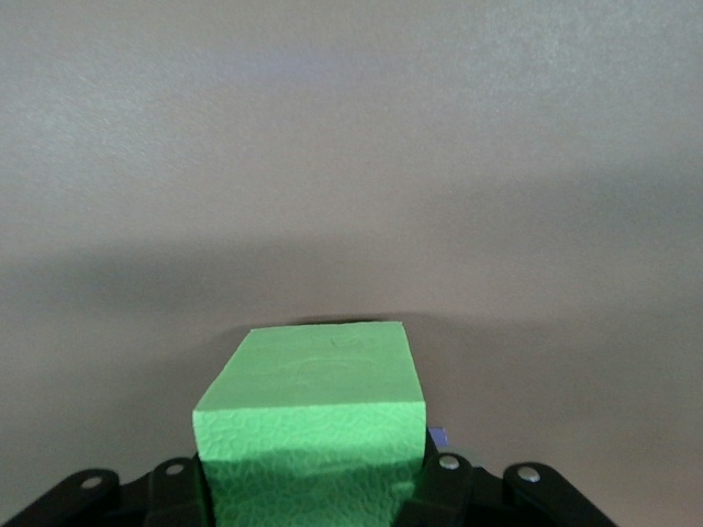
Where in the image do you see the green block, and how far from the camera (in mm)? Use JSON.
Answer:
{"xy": [313, 401], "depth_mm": 113}

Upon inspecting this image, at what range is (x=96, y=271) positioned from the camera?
0.610ft

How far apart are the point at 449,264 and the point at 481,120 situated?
59mm

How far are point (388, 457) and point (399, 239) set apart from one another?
3.55 inches

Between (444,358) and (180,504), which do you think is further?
(444,358)

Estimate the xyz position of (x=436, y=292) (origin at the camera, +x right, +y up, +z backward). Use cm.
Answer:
(3.5, -1.2, -18.3)

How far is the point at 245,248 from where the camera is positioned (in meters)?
0.180

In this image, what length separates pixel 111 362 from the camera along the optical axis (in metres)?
0.195

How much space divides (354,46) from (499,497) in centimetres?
15.6

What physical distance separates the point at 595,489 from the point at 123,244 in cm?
24.8

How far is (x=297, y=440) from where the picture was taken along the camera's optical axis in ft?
0.364

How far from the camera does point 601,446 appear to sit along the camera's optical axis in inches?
7.83

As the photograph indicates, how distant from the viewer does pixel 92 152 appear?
6.84 inches

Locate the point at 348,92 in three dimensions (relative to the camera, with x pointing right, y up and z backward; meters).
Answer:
(-0.002, 0.067, -0.165)

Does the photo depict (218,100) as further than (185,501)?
Yes

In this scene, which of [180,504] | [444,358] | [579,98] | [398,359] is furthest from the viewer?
[444,358]

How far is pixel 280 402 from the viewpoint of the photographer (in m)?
0.113

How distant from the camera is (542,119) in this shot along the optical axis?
0.546 feet
